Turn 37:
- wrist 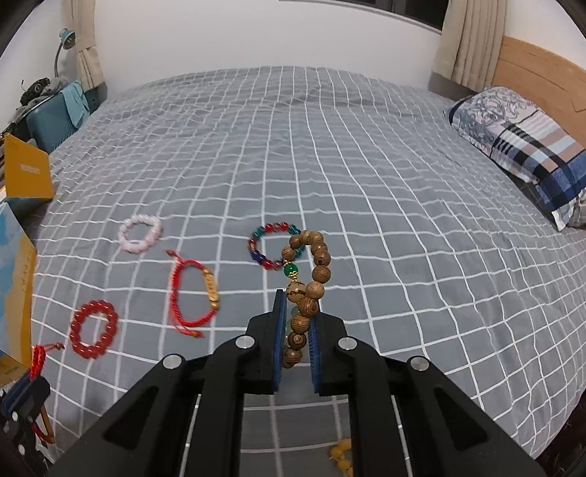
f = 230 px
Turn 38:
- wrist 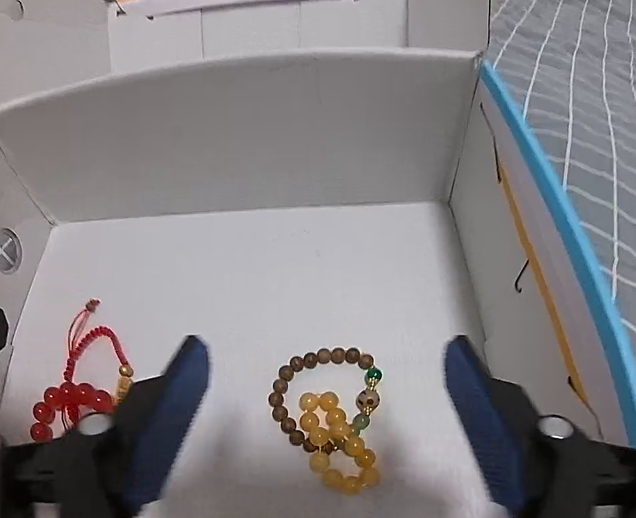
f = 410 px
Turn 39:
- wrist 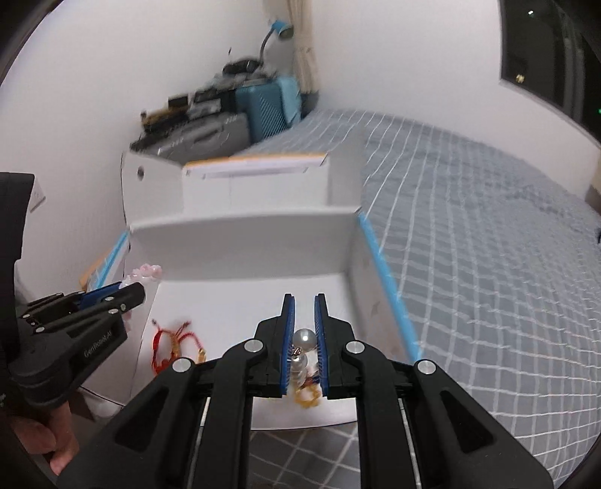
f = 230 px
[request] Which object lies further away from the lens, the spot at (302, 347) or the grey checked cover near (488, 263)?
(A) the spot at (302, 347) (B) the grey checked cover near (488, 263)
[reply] (B)
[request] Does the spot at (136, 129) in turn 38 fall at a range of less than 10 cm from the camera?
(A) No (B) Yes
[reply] (A)
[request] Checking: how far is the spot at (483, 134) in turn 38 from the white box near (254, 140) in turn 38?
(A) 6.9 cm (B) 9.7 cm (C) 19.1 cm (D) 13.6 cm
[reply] (D)
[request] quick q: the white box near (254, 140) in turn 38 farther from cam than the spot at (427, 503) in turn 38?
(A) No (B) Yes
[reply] (B)
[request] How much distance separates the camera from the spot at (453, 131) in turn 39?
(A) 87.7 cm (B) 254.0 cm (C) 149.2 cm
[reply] (A)
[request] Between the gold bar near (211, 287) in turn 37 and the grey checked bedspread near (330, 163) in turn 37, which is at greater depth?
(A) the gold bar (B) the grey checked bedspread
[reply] (B)
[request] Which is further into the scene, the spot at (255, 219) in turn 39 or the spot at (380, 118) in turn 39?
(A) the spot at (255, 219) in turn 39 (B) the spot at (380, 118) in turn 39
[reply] (B)
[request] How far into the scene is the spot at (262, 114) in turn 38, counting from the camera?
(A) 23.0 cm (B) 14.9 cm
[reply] (A)
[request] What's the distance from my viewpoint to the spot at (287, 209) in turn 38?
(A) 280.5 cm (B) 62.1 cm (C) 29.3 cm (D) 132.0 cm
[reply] (C)
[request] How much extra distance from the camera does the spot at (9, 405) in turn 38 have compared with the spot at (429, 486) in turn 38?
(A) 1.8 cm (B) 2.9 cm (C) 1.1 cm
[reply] (B)
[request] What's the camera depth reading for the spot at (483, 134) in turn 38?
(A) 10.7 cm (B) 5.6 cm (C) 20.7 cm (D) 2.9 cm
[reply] (C)
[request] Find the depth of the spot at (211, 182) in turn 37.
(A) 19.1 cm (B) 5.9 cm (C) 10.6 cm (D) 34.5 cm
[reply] (D)
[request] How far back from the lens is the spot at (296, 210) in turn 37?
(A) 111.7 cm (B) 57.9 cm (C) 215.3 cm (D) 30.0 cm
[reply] (D)
